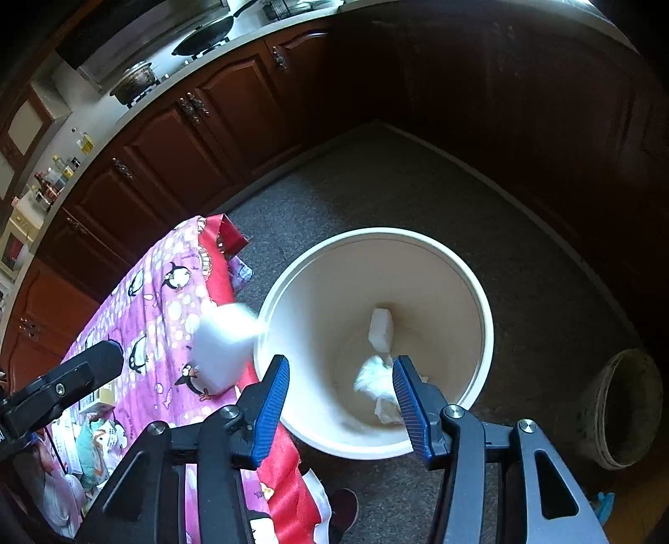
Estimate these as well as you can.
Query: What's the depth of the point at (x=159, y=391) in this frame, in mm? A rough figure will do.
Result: Approx. 205 millimetres
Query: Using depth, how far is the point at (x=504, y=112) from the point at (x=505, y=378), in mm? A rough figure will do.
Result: Approx. 807 millimetres
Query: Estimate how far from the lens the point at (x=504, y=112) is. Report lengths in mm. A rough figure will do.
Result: Approx. 525 millimetres
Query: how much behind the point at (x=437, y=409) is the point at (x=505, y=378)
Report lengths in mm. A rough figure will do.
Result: Approx. 487 millimetres
